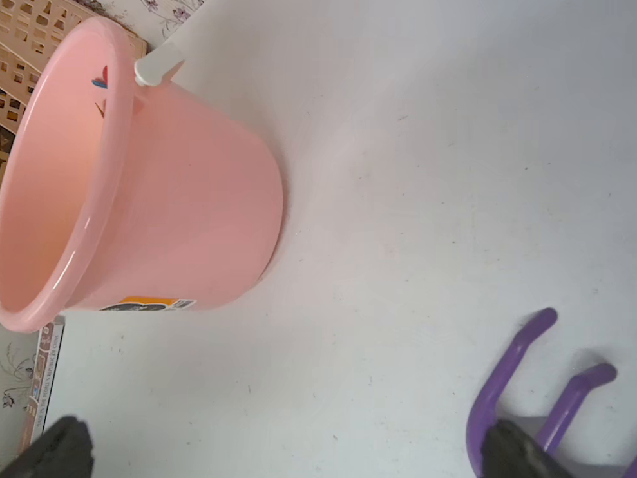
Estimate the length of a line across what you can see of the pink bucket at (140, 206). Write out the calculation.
True span ≈ 24.9 cm
Edge pixels: (9, 159), (276, 239)
Span in pixels = √((276 − 9)² + (239 − 159)²) = 279 px
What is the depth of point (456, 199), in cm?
28.5
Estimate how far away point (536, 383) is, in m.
0.231
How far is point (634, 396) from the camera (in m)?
0.204
